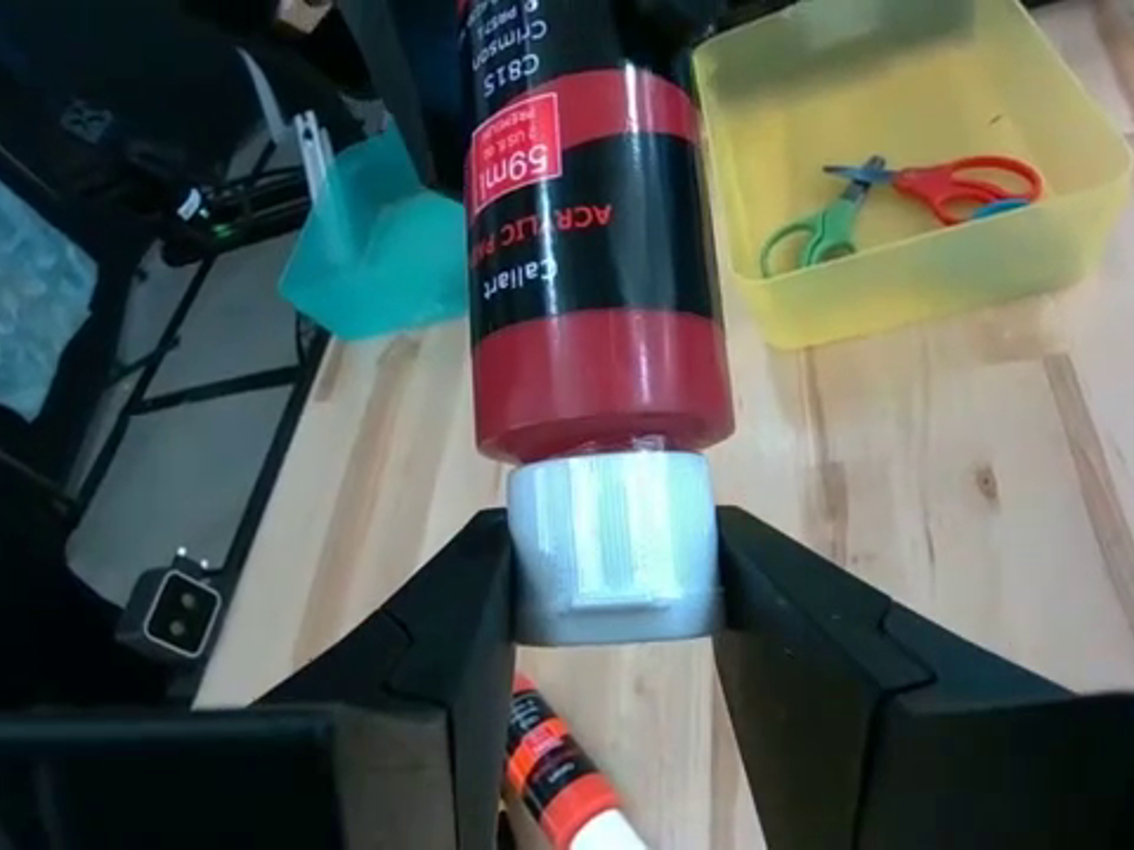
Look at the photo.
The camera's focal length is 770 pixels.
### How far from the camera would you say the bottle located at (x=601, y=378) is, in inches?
3.4 inches.

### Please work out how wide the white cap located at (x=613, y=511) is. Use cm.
2.4 centimetres.

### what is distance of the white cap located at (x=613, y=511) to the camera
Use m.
0.086 metres.

